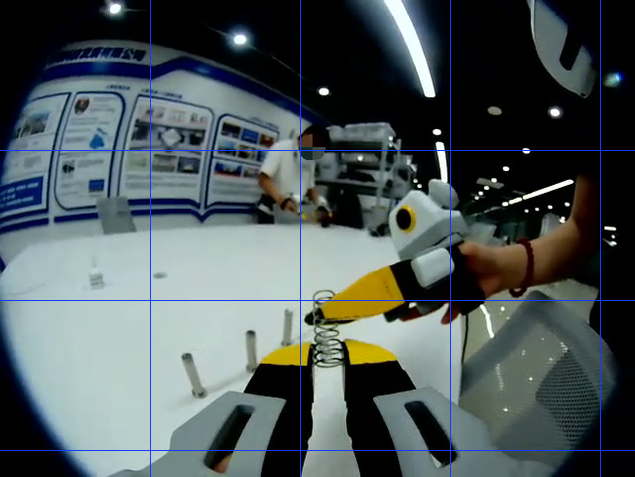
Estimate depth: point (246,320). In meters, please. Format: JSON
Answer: {"answer_m": 0.318}
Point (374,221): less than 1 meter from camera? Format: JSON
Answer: {"answer": false}
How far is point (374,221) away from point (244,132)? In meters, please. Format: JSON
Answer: {"answer_m": 1.904}
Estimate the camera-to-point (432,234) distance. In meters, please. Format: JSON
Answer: {"answer_m": 0.179}
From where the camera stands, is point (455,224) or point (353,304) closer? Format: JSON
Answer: {"answer": "point (353,304)"}
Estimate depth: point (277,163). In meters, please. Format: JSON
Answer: {"answer_m": 1.485}
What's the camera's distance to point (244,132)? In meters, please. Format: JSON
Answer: {"answer_m": 2.192}
